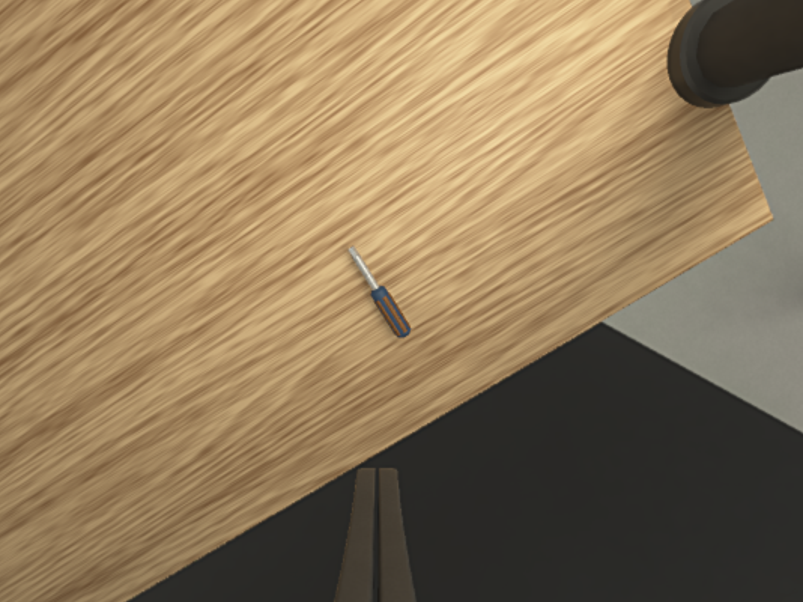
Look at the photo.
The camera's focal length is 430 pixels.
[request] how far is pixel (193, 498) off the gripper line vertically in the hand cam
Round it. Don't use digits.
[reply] Down twenty-three centimetres
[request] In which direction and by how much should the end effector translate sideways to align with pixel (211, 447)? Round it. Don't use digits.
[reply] Left eighteen centimetres
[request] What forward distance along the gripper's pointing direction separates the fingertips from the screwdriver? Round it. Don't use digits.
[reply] Twenty-eight centimetres
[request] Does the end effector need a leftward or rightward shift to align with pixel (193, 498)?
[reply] Left
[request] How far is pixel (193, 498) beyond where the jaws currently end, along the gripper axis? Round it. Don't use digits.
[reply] Thirty centimetres
